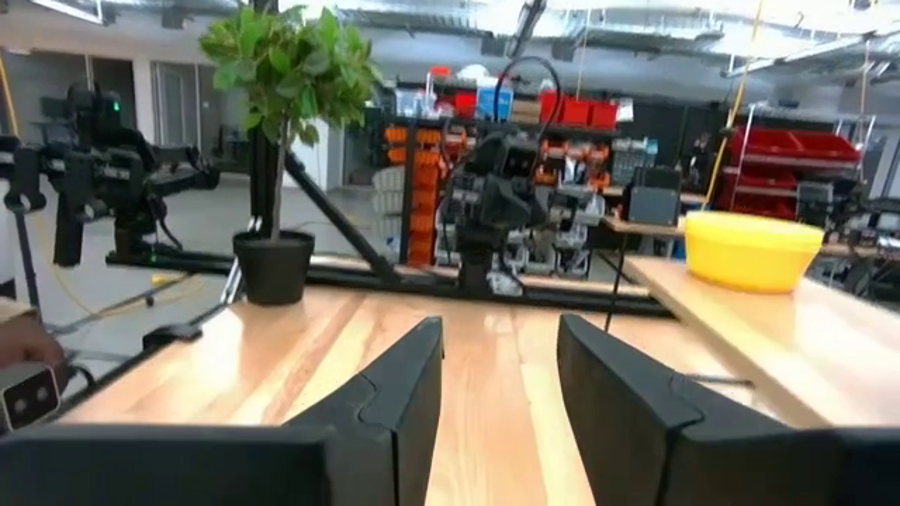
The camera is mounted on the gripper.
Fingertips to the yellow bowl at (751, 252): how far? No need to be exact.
40 cm
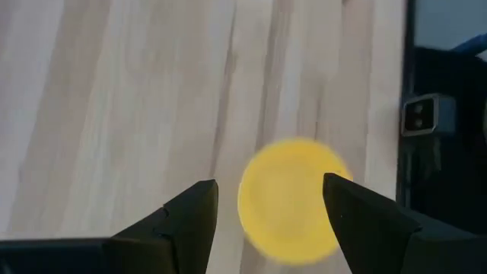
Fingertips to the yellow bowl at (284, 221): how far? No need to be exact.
19 cm
